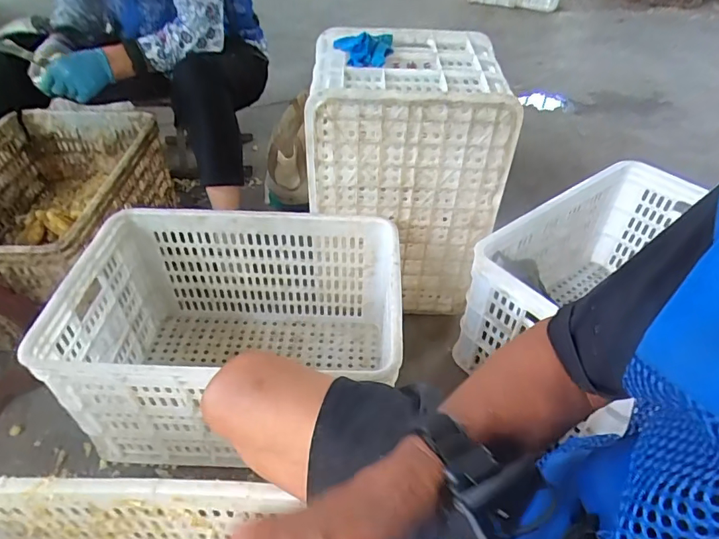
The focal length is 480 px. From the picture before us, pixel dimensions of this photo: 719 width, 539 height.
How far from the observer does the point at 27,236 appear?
3.502 ft

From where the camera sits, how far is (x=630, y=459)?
9.69 inches

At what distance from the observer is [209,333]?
100.9cm

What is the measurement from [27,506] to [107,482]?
105 millimetres

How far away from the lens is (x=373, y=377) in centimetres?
61.8

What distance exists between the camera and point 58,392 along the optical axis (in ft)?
2.211

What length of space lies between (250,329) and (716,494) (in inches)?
35.94

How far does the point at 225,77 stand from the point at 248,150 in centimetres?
42.8

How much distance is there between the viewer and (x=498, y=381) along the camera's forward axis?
1.124 ft

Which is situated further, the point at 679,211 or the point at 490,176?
the point at 679,211

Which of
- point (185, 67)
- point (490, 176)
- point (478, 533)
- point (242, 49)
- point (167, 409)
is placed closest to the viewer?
point (478, 533)

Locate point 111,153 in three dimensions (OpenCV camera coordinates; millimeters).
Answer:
(-618, -290, 1190)

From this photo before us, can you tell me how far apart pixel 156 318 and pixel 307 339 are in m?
0.321

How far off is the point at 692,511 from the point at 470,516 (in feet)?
0.342

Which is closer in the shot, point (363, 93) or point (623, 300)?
point (623, 300)

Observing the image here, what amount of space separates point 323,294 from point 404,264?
0.180 metres

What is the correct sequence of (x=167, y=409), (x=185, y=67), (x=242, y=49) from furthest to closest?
(x=242, y=49) → (x=185, y=67) → (x=167, y=409)

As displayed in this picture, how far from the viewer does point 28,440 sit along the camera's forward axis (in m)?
0.847

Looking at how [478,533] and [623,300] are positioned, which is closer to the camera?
[478,533]

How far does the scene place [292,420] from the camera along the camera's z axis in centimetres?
46.8

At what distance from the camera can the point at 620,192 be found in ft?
3.420

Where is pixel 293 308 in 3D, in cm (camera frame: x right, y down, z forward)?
(-14.1, 8.3, 101.6)

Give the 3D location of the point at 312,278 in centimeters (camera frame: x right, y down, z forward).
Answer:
(-9.5, 1.8, 96.1)
